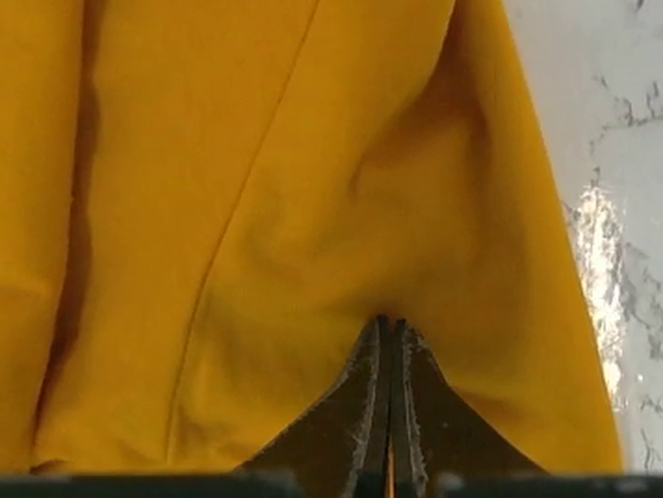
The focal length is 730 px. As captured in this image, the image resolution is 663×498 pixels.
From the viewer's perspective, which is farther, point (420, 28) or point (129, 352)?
point (129, 352)

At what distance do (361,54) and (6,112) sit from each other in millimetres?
64

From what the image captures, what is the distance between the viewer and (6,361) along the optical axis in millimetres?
142

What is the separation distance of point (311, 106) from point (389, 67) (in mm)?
16

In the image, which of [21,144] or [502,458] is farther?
[21,144]

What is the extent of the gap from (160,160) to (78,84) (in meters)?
0.020

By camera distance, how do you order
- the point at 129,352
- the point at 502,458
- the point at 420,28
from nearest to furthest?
the point at 502,458 → the point at 420,28 → the point at 129,352

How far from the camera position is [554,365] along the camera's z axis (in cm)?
13.8

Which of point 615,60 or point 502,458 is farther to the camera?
point 615,60

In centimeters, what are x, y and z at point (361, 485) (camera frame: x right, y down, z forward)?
(0.3, 2.4, 7.3)

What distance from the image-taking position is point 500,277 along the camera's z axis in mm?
137

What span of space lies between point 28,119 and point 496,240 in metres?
0.088

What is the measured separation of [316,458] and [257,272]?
0.062m

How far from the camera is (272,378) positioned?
0.476ft

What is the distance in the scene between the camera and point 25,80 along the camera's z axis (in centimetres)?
13.4

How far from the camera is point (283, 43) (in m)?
0.134

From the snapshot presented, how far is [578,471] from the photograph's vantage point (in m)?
0.143

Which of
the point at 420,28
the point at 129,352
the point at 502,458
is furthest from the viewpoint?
the point at 129,352

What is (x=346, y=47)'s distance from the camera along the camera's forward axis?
0.130 metres

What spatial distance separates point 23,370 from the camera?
14.4 centimetres

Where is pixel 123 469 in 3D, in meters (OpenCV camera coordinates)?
(-0.041, 0.044, 0.150)

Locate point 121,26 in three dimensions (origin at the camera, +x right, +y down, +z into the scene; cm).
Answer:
(-3.9, -4.1, 13.8)
